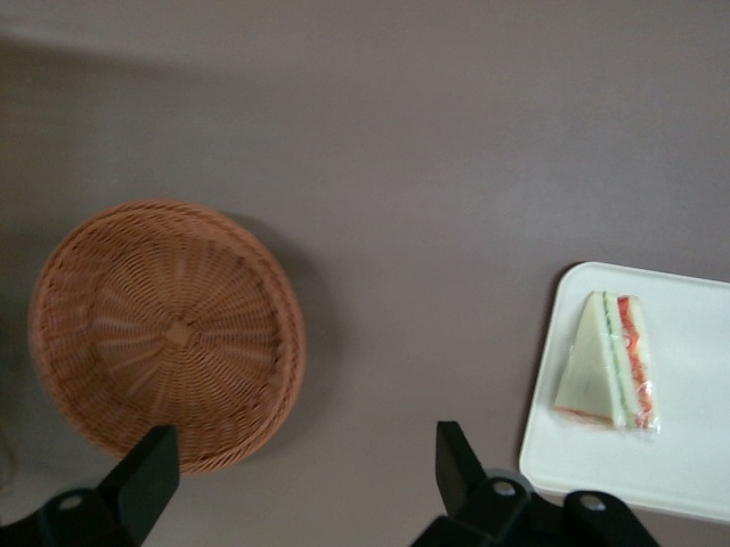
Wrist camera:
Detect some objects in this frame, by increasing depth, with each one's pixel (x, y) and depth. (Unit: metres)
1. wrapped sandwich: [606, 378], 0.469 m
2. white tray: [684, 468], 0.491 m
3. brown wicker basket: [148, 313], 0.494 m

